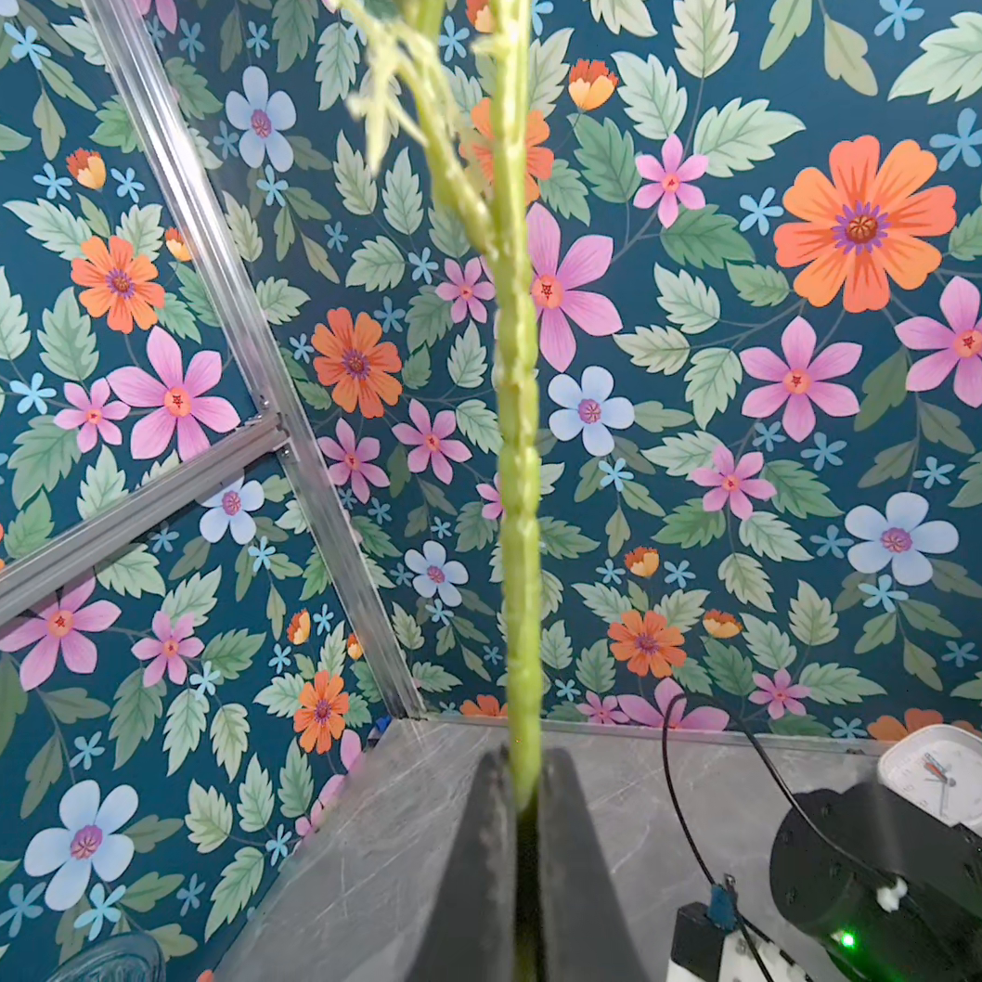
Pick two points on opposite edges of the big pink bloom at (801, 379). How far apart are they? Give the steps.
Real size ≈ 10.5 cm
Endpoints: (743, 352), (858, 407)
Size in the image = √((858 - 743)² + (407 - 352)²) = 127 px
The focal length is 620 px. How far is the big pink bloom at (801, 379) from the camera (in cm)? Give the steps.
Distance from the camera = focal length × real size / size in the image = 620 × 10.5 / 127 = 51.3 cm
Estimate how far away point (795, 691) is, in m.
0.66
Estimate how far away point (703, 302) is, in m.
0.54
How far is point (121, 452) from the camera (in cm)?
59.2
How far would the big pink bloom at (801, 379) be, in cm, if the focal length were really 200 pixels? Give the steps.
Distance from the camera = focal length × real size / size in the image = 200 × 10.5 / 127 = 16.5 cm
